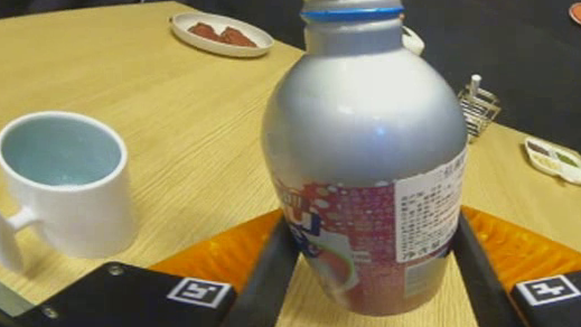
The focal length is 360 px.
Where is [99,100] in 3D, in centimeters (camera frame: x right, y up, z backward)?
(-23.4, 6.8, -38.4)

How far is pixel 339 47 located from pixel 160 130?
0.332 m

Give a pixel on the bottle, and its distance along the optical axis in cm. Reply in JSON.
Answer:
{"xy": [366, 149], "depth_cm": 9.5}

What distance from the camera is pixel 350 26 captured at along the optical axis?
9.1 centimetres

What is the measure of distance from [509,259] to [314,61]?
0.098m

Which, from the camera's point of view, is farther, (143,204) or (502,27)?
(502,27)

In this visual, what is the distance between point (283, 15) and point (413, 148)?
893 millimetres

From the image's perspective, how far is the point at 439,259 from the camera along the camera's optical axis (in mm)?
134

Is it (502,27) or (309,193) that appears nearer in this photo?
(309,193)

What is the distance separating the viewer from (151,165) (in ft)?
1.089

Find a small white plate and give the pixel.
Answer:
(221, 34)

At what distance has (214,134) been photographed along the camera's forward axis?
419 millimetres

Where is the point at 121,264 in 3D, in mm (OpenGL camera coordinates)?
(-54, -40, -99)

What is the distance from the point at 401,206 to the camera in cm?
10.4

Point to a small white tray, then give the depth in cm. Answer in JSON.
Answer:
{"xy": [558, 160], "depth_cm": 63.9}

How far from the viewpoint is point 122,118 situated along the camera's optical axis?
1.228ft

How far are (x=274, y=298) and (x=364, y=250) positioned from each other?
3.7 centimetres

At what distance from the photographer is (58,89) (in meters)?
0.363

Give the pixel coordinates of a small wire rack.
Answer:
(478, 106)

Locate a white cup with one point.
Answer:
(65, 183)

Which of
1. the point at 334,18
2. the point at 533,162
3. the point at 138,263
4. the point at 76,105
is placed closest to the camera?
the point at 334,18

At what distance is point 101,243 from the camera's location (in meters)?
0.204

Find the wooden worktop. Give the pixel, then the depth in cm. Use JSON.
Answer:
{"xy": [142, 82], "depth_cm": 46.0}
